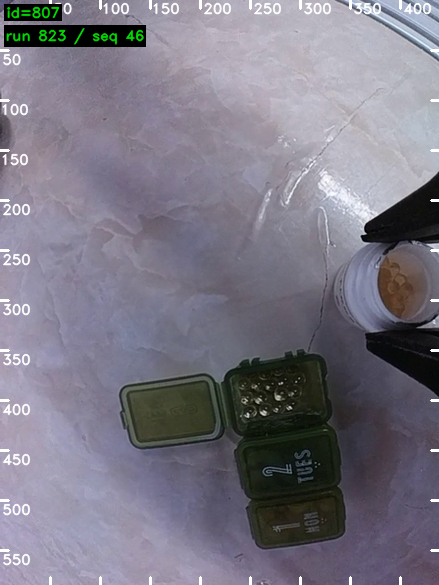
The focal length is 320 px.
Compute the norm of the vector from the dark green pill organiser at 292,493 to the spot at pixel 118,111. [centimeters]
21.8 centimetres

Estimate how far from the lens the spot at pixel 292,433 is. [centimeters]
11.6 centimetres

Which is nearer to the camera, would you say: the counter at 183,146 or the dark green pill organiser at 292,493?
the dark green pill organiser

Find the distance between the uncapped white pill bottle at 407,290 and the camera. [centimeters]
8.3 centimetres

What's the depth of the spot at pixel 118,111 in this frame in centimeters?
16.7 centimetres

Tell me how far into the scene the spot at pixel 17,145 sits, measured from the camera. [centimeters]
18.2 centimetres

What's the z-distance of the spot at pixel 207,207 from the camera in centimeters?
15.2 centimetres

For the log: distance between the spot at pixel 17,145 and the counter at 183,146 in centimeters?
13.0 centimetres

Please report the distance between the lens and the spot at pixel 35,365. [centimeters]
16.5 centimetres

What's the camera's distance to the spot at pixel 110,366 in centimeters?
15.5 centimetres

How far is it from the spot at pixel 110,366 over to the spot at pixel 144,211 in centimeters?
8.1 centimetres

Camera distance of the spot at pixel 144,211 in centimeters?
15.8 centimetres

